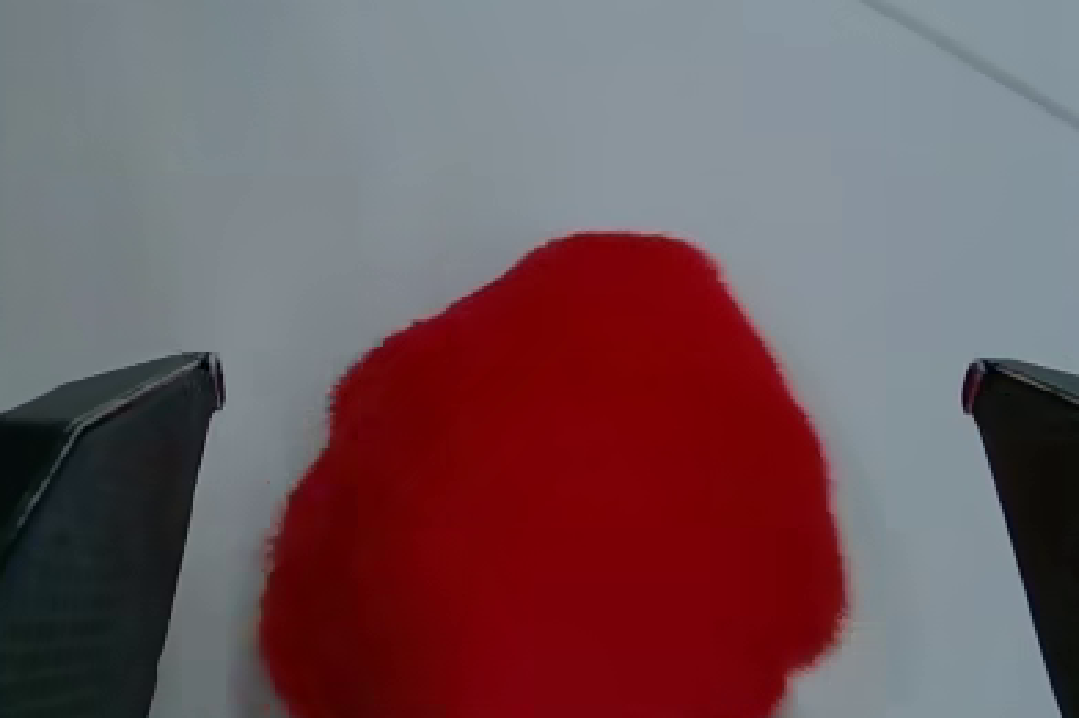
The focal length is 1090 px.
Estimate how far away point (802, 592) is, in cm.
12.1
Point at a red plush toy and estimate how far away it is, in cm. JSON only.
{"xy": [557, 540], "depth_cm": 10.9}
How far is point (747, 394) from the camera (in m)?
0.131
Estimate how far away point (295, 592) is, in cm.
11.3
